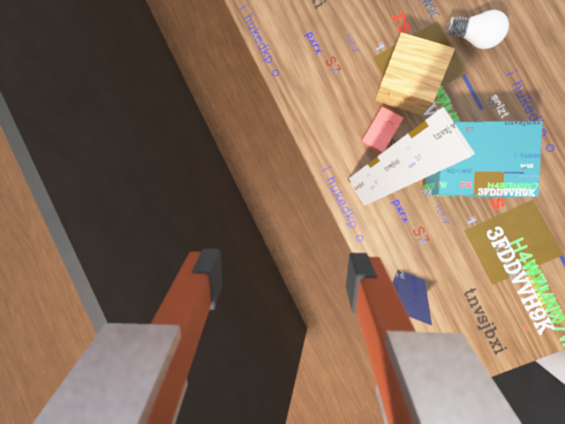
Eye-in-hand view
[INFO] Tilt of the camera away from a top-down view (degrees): 9
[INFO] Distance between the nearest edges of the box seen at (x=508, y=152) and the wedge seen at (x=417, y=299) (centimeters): 12.8
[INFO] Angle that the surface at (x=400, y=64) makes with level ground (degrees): 0
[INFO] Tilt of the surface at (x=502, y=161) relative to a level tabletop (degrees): 0
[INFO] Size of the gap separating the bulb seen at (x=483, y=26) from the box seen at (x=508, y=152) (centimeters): 12.6
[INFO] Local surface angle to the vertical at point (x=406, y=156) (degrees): 21
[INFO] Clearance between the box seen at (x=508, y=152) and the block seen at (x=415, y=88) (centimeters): 3.3
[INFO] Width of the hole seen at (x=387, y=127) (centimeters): 1.9
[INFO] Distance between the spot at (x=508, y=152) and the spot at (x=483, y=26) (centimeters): 19.4
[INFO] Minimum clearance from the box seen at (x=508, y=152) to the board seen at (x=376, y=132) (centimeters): 4.3
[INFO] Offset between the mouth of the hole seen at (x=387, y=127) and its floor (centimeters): 0.4
